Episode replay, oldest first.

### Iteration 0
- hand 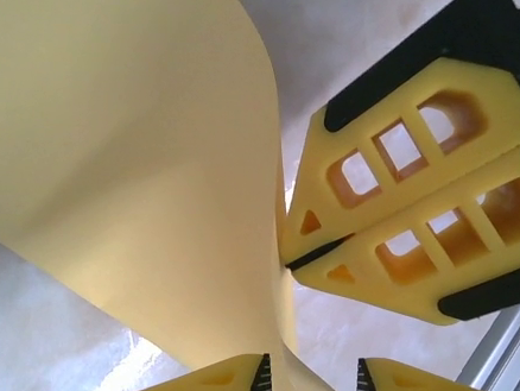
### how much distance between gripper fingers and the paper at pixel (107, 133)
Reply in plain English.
Straight-line range from the fingertips to the paper at pixel (107, 133): 9.5 centimetres.


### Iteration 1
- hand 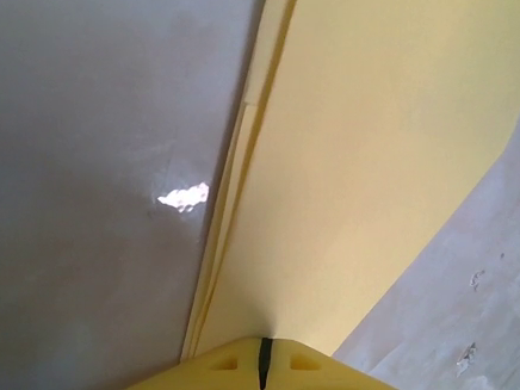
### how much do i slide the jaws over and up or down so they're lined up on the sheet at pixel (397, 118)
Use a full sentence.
Along its own axes, the gripper should go toward the sheet at pixel (397, 118) by 2.7 centimetres to the right and 4.4 centimetres up.

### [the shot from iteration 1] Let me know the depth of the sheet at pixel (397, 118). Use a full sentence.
The distance from the camera to the sheet at pixel (397, 118) is 9.5 centimetres.


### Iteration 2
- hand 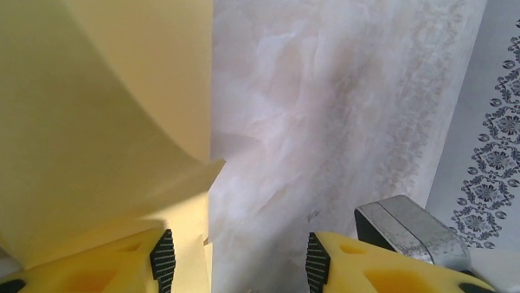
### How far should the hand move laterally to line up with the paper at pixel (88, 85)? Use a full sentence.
The lateral offset of the paper at pixel (88, 85) from the gripper fingertips is 3.1 centimetres to the left.


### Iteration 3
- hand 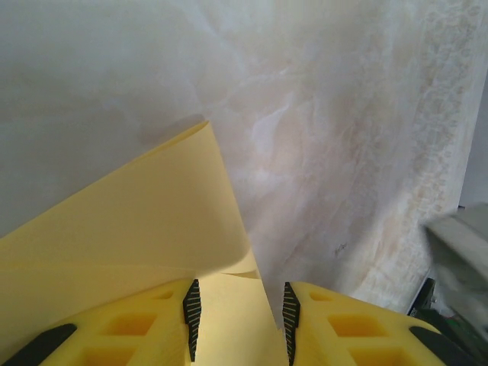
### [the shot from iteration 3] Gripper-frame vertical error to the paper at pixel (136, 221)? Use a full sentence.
Looking through the wrist camera, the vertical separation between the gripper's forward line and the paper at pixel (136, 221) is 3.0 centimetres up.

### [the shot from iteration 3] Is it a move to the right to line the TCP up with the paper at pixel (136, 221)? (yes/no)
No.

